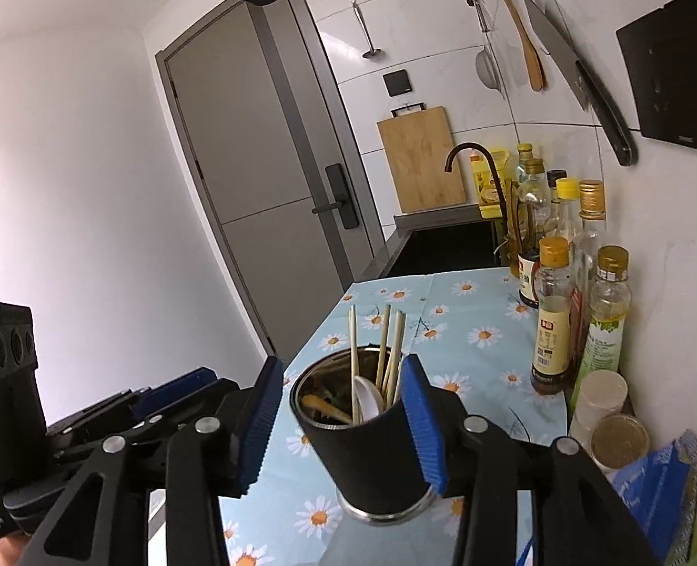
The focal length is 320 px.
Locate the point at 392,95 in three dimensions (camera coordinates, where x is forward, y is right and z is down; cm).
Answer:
(102.9, 16.3, -68.4)

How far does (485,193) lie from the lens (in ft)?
3.344

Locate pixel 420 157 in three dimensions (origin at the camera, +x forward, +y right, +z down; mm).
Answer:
(1092, 261, -453)

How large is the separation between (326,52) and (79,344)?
1.556 metres

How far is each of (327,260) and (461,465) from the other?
1445mm

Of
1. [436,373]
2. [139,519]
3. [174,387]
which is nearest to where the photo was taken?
[139,519]

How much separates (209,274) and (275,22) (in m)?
1.335

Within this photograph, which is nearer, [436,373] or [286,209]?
[436,373]

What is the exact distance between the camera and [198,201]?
1.592m

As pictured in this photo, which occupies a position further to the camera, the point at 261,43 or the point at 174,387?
the point at 261,43

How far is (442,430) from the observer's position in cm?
7.9

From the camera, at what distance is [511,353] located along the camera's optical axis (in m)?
0.444

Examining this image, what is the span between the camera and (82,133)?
0.980 m

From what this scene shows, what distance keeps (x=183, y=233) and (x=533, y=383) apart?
1.672 metres

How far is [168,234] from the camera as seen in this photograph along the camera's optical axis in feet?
4.766

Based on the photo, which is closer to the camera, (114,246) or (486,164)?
(486,164)

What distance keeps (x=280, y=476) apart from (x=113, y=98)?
177.3 centimetres

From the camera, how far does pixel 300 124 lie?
122.6 centimetres

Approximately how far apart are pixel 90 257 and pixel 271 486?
4.272ft

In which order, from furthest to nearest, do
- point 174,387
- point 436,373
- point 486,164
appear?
1. point 486,164
2. point 436,373
3. point 174,387

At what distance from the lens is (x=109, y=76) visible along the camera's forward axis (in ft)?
3.432

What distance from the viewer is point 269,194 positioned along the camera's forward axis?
1.444 meters

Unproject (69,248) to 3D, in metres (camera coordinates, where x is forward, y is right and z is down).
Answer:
(0.973, -1.167, -0.146)
